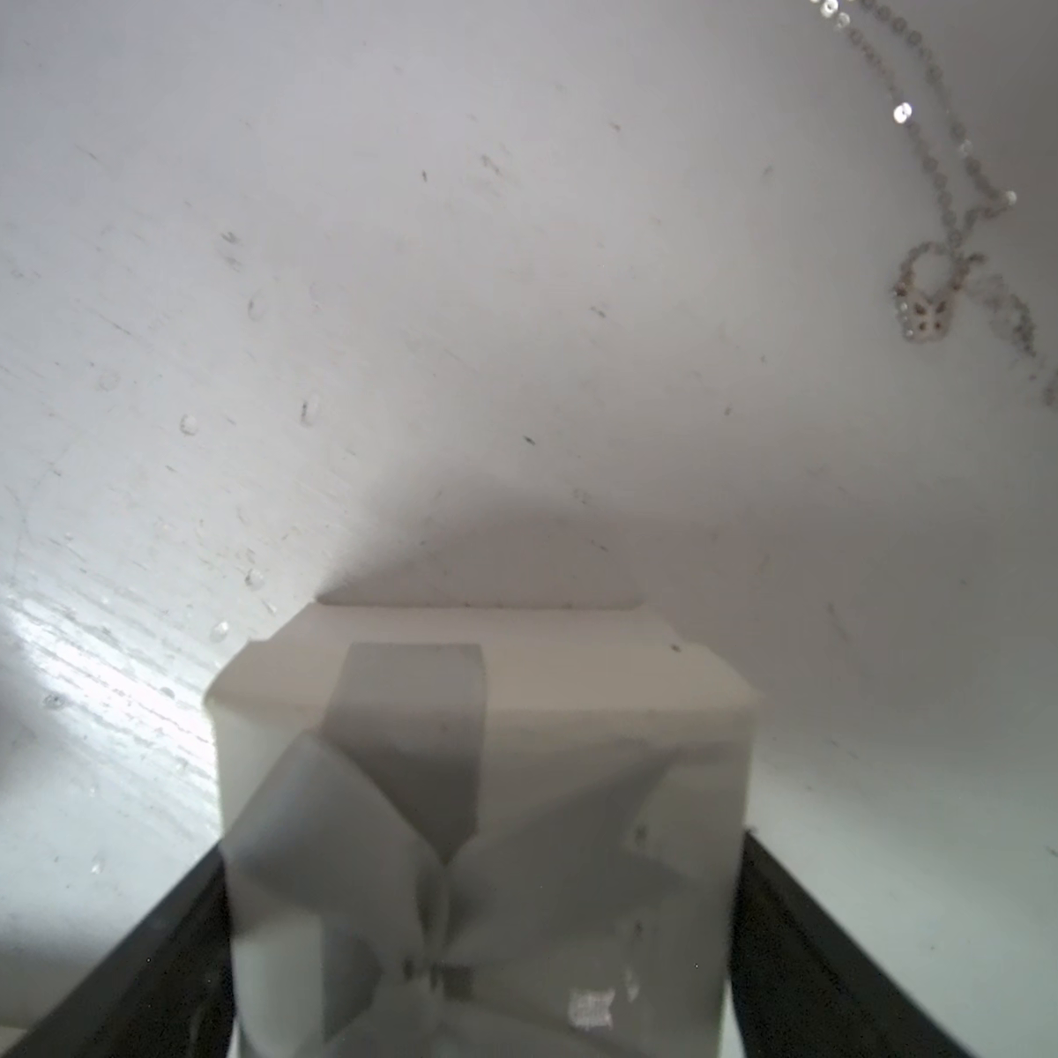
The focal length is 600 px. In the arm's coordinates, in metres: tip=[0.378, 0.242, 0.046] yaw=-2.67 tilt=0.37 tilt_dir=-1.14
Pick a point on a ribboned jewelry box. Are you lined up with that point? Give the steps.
Ribboned jewelry box: at (471, 716)
Where the gripper would land: (491, 862)
Gap right in the picture ≈ -0.004 m
Gap up in the picture ≈ 0.030 m
Picture right, in the arm's axes = (cos(yaw), sin(yaw)) = (cos(-2.67), sin(-2.67)) = (-0.891, -0.454)
Picture up, in the arm's axes = (-sin(yaw), cos(yaw)) = (0.454, -0.891)
Move = gap right * picture right + gap up * picture up = -0.004 * (-0.891, -0.454) + 0.030 * (0.454, -0.891) = (0.017, -0.025) m
Target = tip + move = (0.378, 0.242) + (0.017, -0.025) = (0.395, 0.217) m
Length of the move = sqrt(0.017^2 + (-0.025)^2) = 0.030 m
Lined up (within 0.02 m)? 0.030 >= 0.02, so no
